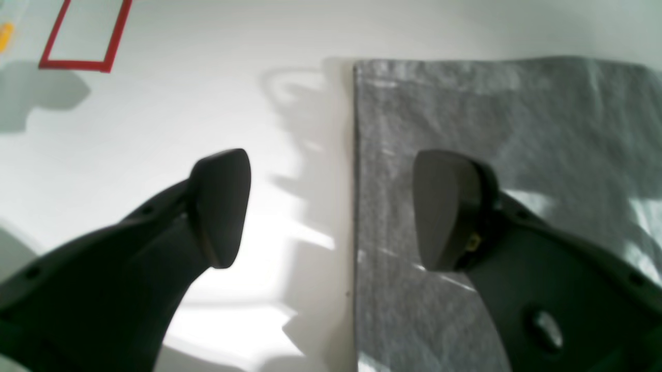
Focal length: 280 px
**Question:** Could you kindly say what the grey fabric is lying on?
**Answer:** The grey fabric is lying on a white surface.

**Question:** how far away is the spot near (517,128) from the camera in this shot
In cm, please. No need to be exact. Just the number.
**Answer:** 22

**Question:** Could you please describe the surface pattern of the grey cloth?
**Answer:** Mottled, streaky grey

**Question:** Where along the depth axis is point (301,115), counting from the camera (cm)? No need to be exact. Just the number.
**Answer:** 24

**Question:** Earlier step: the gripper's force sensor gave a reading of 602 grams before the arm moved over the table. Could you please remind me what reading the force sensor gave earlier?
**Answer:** 602 grams

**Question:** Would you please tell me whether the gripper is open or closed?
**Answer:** The gripper is open.

